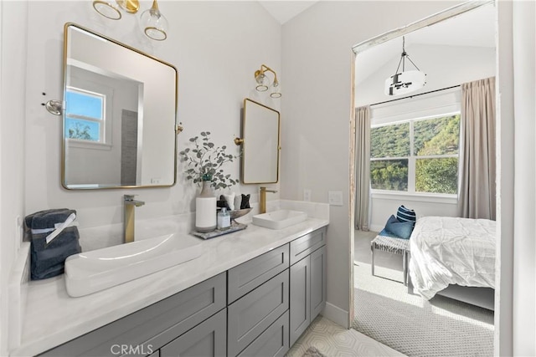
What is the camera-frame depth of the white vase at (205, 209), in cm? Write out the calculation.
Opposite edges: (205, 180), (205, 231)
Real span across the view ≈ 33.1 cm
Span in the image = 231 − 180 = 51 px
Focal length ≈ 200 px
Depth = focal length × real span / span in the image = 200 × 33.1 / 51 = 129.8 cm
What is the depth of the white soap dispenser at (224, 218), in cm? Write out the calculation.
Opposite edges: (223, 207), (223, 229)
Real span across the view ≈ 14.9 cm
Span in the image = 229 − 207 = 22 px
Depth = focal length × real span / span in the image = 200 × 14.9 / 22 = 135.5 cm
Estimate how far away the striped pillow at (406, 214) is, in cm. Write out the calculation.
Opposite edges: (395, 215), (416, 215)
Real span across the view ≈ 30.8 cm
Span in the image = 416 − 395 = 21 px
Depth = focal length × real span / span in the image = 200 × 30.8 / 21 = 293.3 cm
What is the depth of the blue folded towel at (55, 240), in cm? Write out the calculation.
Opposite edges: (48, 209), (57, 275)
Real span across the view ≈ 25.4 cm
Span in the image = √((57 − 48)² + (275 − 209)²) = 67 px
Depth = focal length × real span / span in the image = 200 × 25.4 / 67 = 75.8 cm
